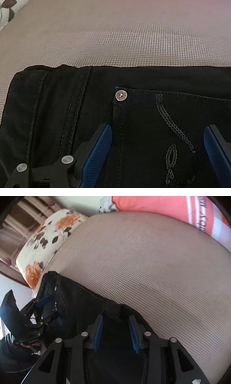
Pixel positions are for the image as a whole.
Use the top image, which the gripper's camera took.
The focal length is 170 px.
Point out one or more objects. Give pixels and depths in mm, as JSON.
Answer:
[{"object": "beige mattress", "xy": [156, 28], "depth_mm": 228}, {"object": "stitched back pocket", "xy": [183, 110], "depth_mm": 124}]

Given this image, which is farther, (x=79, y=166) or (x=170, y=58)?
(x=170, y=58)

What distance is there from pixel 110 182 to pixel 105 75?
0.287 ft

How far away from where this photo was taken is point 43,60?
0.724ft

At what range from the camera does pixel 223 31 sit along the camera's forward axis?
0.697 ft

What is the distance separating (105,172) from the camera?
0.106 metres

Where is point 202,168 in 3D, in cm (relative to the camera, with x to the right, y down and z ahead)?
(5.8, 5.4, 9.9)

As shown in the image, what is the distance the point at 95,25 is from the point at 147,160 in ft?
0.710

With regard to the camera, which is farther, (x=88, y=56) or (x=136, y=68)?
(x=88, y=56)

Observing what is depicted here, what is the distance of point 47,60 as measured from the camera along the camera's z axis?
219mm

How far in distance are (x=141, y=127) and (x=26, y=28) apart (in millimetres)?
302

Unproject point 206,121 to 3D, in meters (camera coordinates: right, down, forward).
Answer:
(0.070, 0.023, 0.117)

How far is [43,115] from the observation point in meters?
0.128

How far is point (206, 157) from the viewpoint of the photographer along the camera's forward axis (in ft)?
0.335

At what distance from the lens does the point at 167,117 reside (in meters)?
0.122

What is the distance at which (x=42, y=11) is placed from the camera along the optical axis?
32.2 cm

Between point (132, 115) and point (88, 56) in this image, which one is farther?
point (88, 56)

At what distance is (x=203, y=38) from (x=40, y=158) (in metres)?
0.242
